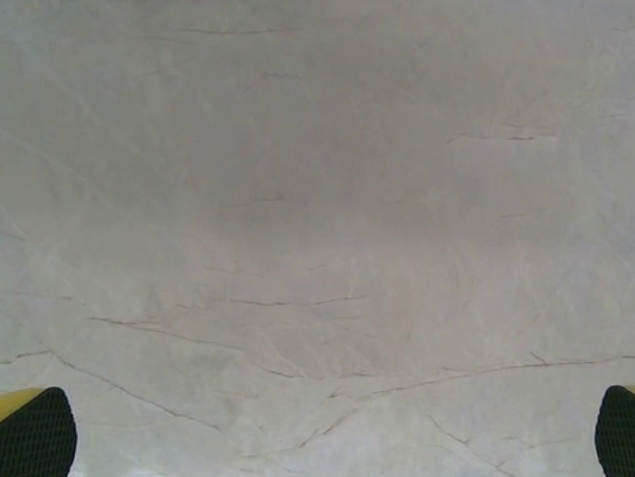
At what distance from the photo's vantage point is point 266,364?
18.0cm

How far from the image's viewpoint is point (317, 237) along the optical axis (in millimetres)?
180

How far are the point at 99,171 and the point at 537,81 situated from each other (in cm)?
15.3

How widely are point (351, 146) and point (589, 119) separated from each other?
8.8 cm

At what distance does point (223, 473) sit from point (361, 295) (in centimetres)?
7.4

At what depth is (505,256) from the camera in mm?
187

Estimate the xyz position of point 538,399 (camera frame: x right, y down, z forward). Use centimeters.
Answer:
(7.8, 5.7, 19.0)

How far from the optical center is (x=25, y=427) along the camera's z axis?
83 millimetres

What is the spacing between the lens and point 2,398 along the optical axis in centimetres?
8.8

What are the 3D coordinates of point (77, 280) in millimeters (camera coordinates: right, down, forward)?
(-77, 13, 173)

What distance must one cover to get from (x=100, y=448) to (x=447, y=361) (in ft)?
0.39

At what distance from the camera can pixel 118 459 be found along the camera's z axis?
17.6 cm

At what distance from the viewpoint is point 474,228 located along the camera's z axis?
0.19m

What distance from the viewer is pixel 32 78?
0.17 meters

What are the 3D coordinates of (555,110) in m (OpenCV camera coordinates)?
(0.085, -0.046, 0.188)

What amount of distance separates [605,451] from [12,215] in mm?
172

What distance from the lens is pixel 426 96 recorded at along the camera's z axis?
18.3 centimetres

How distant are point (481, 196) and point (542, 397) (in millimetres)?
75
